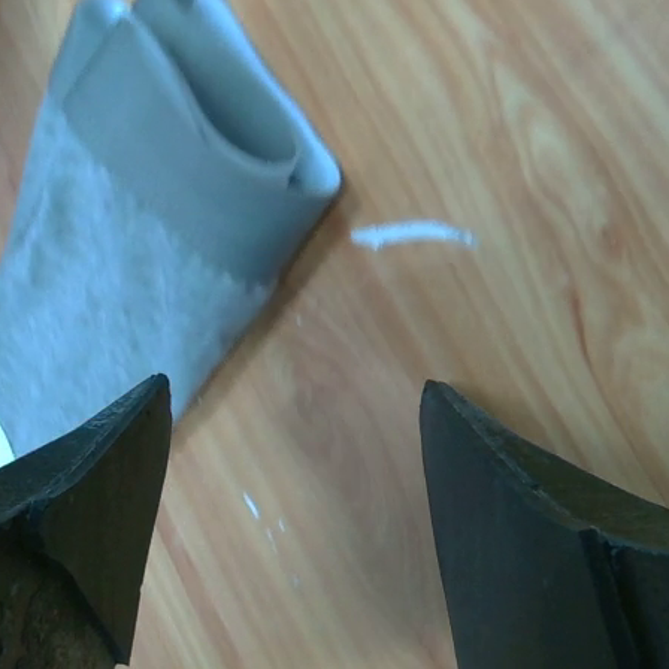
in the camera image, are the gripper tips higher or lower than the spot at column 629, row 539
higher
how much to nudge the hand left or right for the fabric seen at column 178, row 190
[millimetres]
29 millimetres to the left
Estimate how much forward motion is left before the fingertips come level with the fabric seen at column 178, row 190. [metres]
around 0.043 metres
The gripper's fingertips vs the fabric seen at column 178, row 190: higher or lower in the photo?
lower
